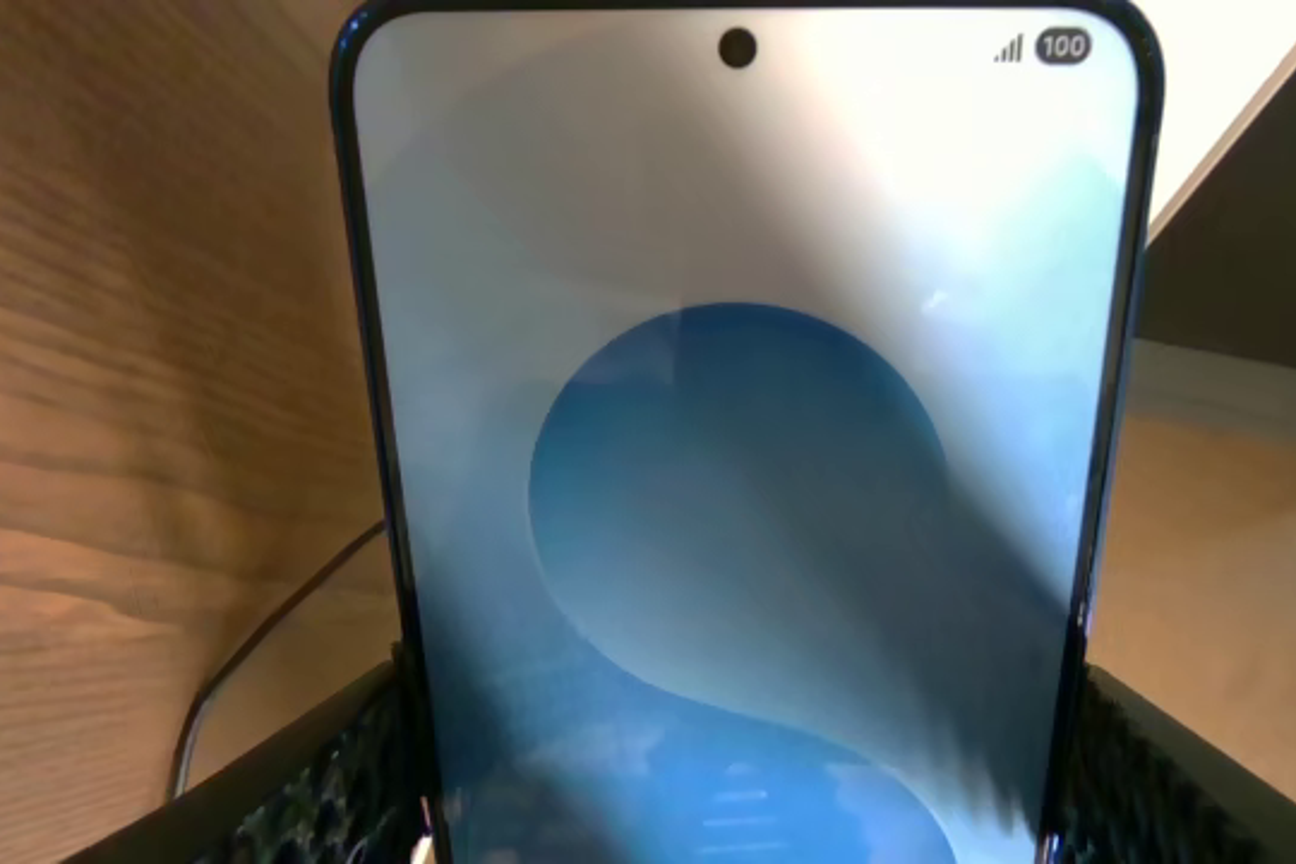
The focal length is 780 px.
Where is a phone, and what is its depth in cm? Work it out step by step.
Location: (745, 229)
Endpoints: (377, 431), (1112, 431)
Size in the image = 1112 - 377 = 735 px
Real size ≈ 7.6 cm
Distance = focal length * real size / size in the image = 780 * 7.6 / 735 = 8.1 cm
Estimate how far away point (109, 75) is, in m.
0.212
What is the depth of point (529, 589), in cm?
8.5
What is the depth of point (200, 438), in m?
0.268
